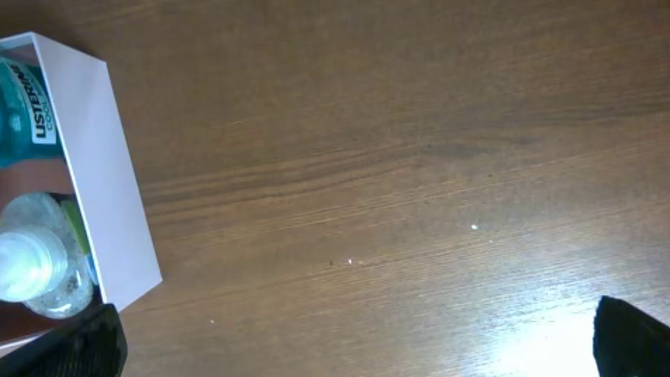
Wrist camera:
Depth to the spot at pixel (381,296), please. The spot at pixel (381,296) lies at roughly 15.4 inches from the camera.
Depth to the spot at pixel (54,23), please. The spot at pixel (54,23) lies at roughly 14.8 inches from the camera.
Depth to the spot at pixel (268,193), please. The spot at pixel (268,193) lies at roughly 15.2 inches from the camera.
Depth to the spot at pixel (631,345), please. The spot at pixel (631,345) lies at roughly 3.1 inches from the camera.
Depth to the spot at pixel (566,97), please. The spot at pixel (566,97) lies at roughly 14.9 inches from the camera.
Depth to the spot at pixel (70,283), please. The spot at pixel (70,283) lies at roughly 11.3 inches from the camera.
